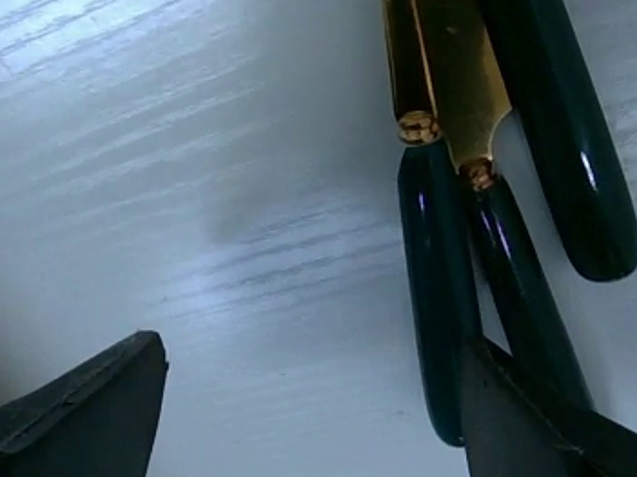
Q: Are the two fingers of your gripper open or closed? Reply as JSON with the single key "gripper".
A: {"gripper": "open"}
Q: What's the distance from my viewpoint to the point at 588,305? No need to be exact.
A: 6 in.
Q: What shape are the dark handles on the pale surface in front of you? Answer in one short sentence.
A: They are long and slender with rounded ends.
Q: Going by depth from the camera, is the loose utensils at 538,82 the nearer one relative to the point at 608,476?
A: Nope.
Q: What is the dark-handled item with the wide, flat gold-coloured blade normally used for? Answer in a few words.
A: cutting or spreading food
